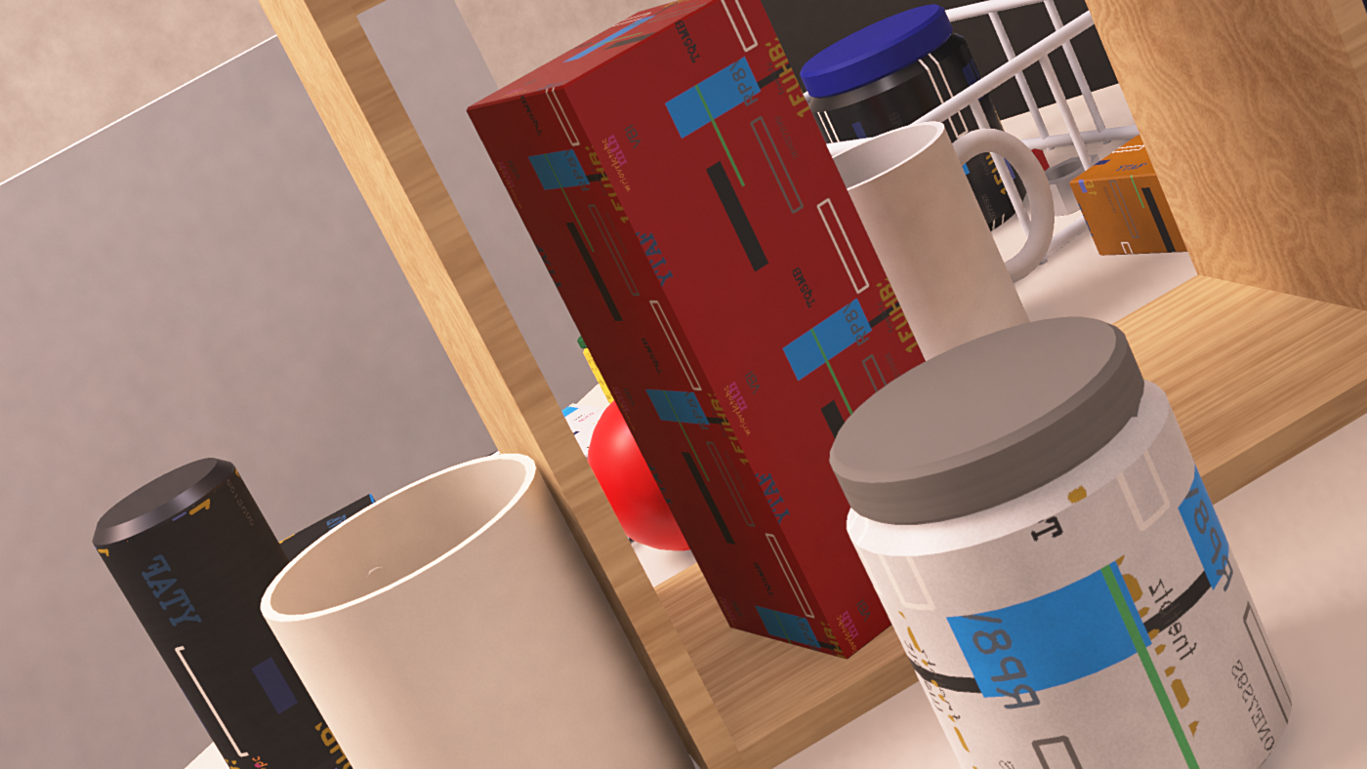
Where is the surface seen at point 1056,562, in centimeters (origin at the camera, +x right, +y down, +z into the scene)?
(8.4, 4.0, 44.6)

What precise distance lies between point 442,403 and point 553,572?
736 millimetres

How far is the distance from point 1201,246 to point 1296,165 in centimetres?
9.9

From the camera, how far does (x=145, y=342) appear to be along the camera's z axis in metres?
1.116

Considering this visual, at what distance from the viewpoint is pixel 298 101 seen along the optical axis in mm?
1243

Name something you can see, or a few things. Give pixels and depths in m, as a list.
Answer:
- jar [1057, 559]: 0.446 m

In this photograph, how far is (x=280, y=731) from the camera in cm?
66.8

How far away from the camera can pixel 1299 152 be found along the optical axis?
2.163 feet

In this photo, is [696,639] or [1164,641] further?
[696,639]

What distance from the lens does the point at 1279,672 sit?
48.7 centimetres

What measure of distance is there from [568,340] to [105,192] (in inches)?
15.08

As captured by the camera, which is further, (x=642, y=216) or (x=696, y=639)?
(x=696, y=639)

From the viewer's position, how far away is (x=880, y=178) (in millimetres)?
780

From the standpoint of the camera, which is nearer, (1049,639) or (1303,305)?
(1049,639)

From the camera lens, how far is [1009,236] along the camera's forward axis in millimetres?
976

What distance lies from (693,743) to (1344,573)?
192 millimetres

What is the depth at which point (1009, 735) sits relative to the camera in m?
0.468

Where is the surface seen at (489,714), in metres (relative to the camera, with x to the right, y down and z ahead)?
(-0.054, 0.092, 0.552)
